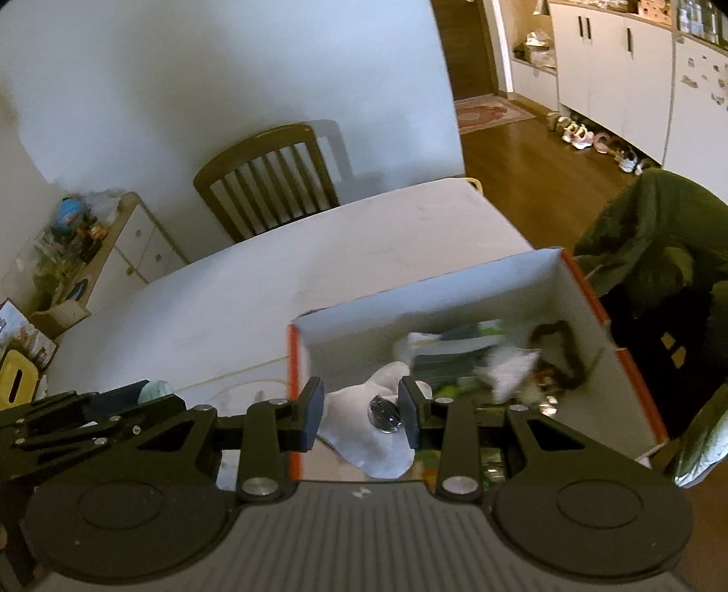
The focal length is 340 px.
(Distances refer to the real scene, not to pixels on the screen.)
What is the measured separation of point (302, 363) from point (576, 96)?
245.2 centimetres

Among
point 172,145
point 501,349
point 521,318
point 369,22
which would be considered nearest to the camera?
point 501,349

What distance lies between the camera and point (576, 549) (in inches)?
1.31

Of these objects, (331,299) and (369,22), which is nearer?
(331,299)

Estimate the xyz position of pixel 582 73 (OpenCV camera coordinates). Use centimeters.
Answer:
(137.9, -141.6, 148.8)

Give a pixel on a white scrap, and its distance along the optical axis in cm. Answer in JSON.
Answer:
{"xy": [369, 438], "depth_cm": 13.2}

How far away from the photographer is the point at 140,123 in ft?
3.02

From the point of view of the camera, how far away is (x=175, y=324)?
551 millimetres

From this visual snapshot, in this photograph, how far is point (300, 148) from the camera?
108.8 centimetres

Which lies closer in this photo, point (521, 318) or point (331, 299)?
point (521, 318)

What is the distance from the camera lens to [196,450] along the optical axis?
0.06 metres

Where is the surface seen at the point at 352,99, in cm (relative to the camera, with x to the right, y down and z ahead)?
(-4.1, -69.9, 107.5)

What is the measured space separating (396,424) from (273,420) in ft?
0.21

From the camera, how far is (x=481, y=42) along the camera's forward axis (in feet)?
7.17

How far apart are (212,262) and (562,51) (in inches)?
94.78

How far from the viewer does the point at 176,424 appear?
7.7 centimetres

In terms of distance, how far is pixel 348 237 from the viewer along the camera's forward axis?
1.828 feet

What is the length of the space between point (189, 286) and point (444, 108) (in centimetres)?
110.3
